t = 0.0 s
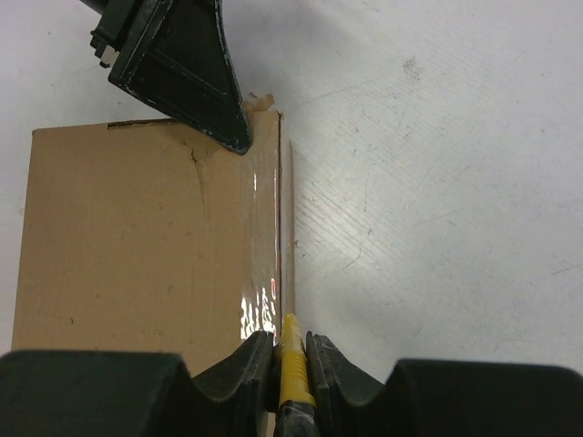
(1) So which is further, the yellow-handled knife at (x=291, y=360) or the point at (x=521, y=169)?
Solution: The point at (x=521, y=169).
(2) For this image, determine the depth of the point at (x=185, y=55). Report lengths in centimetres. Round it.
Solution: Roughly 19 cm.
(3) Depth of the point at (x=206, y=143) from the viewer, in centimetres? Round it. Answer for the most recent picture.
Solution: Roughly 23 cm.
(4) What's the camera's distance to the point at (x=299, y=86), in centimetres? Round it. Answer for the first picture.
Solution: Roughly 29 cm.
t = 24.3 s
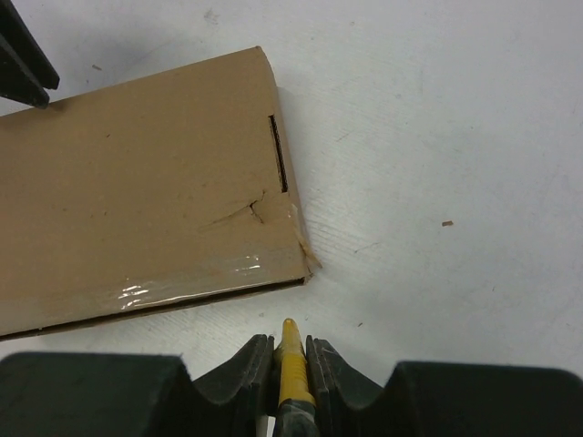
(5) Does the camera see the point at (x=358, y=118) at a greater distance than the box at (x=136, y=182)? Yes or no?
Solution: Yes.
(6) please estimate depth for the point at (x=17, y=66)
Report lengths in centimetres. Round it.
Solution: Roughly 25 cm.
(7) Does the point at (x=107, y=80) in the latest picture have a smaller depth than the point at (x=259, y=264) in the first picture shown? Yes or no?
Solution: No.
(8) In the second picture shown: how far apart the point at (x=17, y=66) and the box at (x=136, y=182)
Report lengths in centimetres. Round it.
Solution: Roughly 12 cm.
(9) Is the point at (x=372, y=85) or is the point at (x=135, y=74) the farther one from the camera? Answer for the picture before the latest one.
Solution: The point at (x=372, y=85).
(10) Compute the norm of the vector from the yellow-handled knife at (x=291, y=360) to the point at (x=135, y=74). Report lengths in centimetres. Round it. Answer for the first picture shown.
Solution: Roughly 16 cm.
